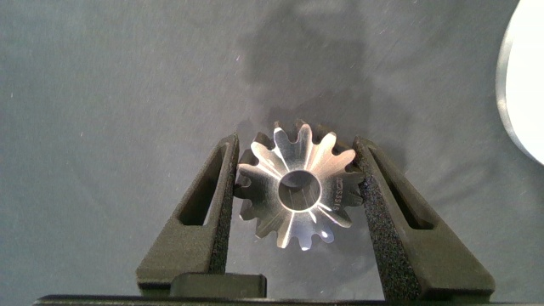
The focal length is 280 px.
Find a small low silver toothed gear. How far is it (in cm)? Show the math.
Location: (301, 189)
Opposite edges: (277, 231), (321, 139)
Size in pixels = sqrt((321 - 277)^2 + (231 - 139)^2) = 102 px
True size ≈ 4.0 cm
Depth = focal length * true size / size in pixels = 280 * 4.0 / 102 = 11.0 cm
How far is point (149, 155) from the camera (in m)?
0.17
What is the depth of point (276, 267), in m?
0.19
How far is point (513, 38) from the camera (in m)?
0.13
